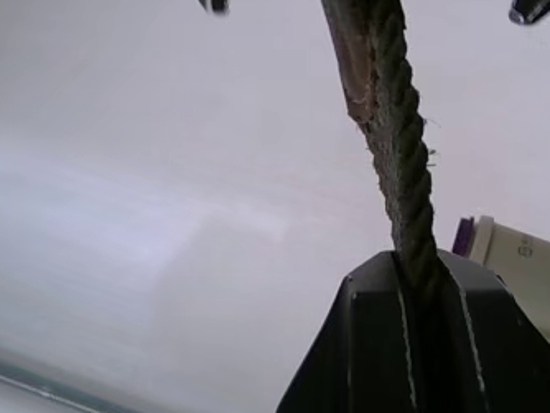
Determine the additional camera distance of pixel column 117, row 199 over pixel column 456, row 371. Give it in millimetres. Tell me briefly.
By about 875mm.
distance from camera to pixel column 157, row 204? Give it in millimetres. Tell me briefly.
Around 924mm.
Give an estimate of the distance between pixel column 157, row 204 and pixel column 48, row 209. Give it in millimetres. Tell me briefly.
About 155mm, straight-line.
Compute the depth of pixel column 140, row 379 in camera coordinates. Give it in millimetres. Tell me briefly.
829mm or so.
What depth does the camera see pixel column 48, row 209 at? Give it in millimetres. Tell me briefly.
The depth is 952mm.
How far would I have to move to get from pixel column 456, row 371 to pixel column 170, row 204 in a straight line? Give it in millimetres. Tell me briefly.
I'd say 871mm.
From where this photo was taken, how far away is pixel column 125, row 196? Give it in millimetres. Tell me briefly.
It's about 939mm away.
